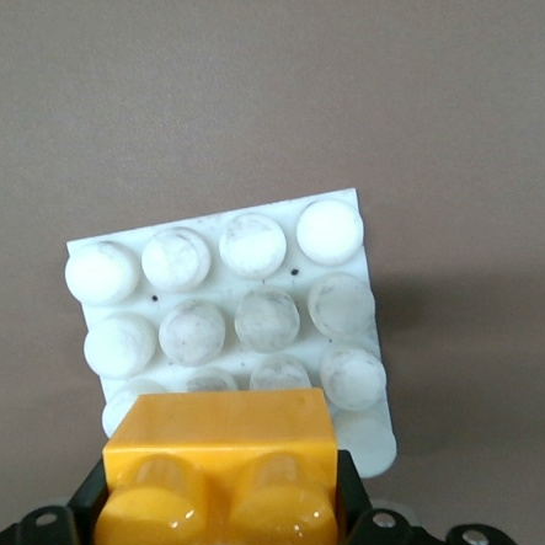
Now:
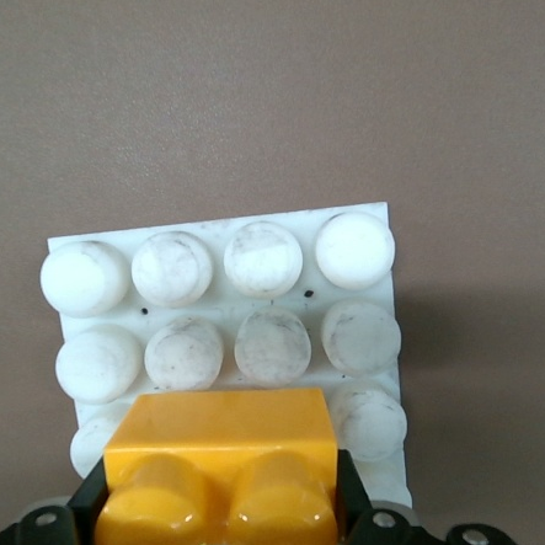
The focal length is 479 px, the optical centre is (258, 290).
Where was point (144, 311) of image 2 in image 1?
[154, 298]
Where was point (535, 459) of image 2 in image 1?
[501, 399]
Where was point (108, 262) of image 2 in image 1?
[122, 258]
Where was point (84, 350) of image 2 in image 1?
[107, 333]
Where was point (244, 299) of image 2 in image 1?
[239, 280]
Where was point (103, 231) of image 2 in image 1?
[114, 232]
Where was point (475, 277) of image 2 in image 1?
[437, 246]
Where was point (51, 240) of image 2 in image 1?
[69, 243]
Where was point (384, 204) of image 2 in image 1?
[353, 190]
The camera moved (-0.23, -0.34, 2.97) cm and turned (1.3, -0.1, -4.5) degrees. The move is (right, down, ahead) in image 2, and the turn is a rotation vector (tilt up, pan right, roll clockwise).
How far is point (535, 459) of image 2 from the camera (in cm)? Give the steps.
Same point in image 1: (501, 399)
Lens distortion: small
Without the rotation = (501, 399) rotated by (-1.3, 0.1, 4.5) degrees = (494, 430)
Parallax in x = 494 − 535 = -41 px
Pixels from centre = 494 − 258 = 236 px
Depth = (focal length × move right − pixels from centre × move ahead) / parallax = (479 × (-0.23) − 236 × 2.97) / (-41) = (-110.17 − 700.92) / (-41) = -811.09 / (-41) = 19.8 cm
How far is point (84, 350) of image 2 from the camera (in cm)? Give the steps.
Same point in image 1: (107, 333)
Lens distortion: small
Without the rotation = (107, 333) rotated by (-1.3, 0.1, 4.5) degrees = (104, 332)
Parallax in x = 104 − 84 = 20 px
Pixels from centre = 104 − 258 = -154 px
Depth = (focal length × move right − pixels from centre × move ahead) / parallax = (479 × (-0.23) − (-154) × 2.97) / 20 = (-110.17 − (-457.38)) / 20 = 347.21 / 20 = 17.4 cm
